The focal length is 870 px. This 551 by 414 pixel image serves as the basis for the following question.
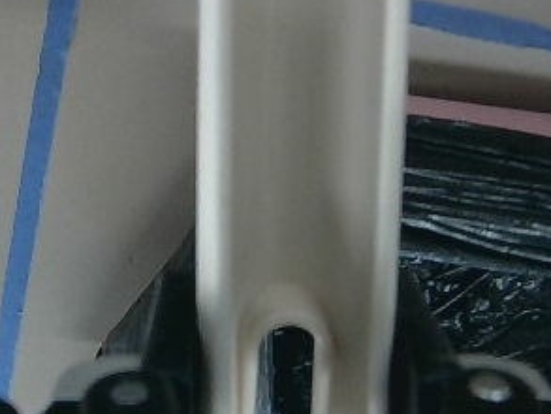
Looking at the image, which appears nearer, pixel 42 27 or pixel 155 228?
pixel 42 27

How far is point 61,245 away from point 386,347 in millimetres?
227

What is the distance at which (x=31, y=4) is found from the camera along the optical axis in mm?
298

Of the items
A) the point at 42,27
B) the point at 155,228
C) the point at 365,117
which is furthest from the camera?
the point at 155,228

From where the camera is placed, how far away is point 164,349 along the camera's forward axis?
0.129 m

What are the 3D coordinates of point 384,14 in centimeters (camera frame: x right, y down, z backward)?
(1.7, -3.1, -13.9)

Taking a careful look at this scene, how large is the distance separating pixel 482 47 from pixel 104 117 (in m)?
0.143

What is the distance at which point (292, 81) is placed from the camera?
144 millimetres

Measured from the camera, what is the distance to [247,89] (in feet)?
0.468

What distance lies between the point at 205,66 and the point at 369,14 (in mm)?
28

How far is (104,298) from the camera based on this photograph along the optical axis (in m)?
0.359

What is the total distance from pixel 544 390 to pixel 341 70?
0.058 m

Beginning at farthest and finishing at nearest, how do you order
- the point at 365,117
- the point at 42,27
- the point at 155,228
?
the point at 155,228
the point at 42,27
the point at 365,117

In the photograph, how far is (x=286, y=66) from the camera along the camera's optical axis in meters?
0.144

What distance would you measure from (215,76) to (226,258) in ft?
0.098

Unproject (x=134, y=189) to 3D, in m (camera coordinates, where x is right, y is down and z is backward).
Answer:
(-0.055, -0.007, -0.338)

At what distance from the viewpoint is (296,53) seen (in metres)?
0.143

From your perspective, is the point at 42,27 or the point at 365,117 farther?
the point at 42,27

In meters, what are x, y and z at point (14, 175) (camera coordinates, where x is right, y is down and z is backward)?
(-0.101, -0.012, -0.330)

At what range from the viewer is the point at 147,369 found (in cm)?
12.3

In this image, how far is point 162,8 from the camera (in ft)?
0.996

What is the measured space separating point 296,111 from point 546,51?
0.213 meters
